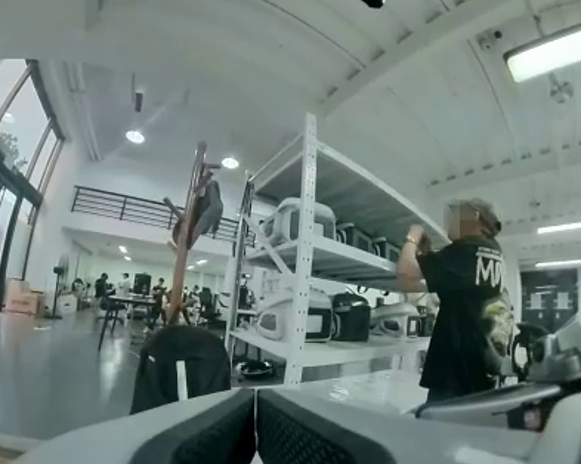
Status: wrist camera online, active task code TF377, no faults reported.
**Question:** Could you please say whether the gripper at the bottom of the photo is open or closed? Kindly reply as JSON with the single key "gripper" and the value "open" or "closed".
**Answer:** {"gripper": "closed"}

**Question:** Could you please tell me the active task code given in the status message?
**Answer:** The active task code is TF377.

**Question:** Distance between pixel 351,118 and the spot at 179,365 please
Roughly is fine. Don't use digits.
**Answer:** Two hundred thirty-six centimetres.

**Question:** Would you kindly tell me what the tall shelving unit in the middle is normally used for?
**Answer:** Storing things

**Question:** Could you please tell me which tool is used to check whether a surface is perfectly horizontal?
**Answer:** A spirit level

**Question:** Please tell me the depth of pixel 95,253 as seen from the camera. Roughly is fine. Don't use digits.
**Answer:** Four hundred sixty-seven centimetres.

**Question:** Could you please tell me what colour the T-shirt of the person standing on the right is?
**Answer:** The person's T-shirt is black.

**Question:** Which of these is closer to the viewer: pixel 148,234 or pixel 139,319?
**Answer:** Pixel 139,319.

**Question:** Please tell me the depth of pixel 365,161 as seen from the camera. Roughly is fine. Don't use digits.
**Answer:** Two hundred seventy centimetres.

